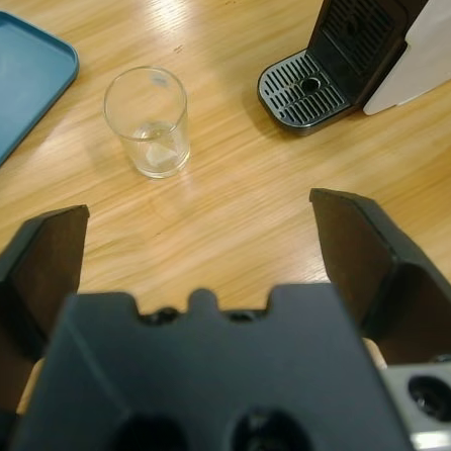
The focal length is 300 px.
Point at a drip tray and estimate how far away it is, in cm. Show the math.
Location: (297, 92)
Edges: (276, 64), (324, 124)
Apparent size = √((324 - 276)² + (124 - 64)²) = 77 px
Actual size ≈ 8.5 cm
Distance from the camera = focal length · actual size / apparent size = 300 · 8.5 / 77 = 33.1 cm
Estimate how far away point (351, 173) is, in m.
0.318
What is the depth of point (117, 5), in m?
0.388
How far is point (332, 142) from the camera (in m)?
0.328
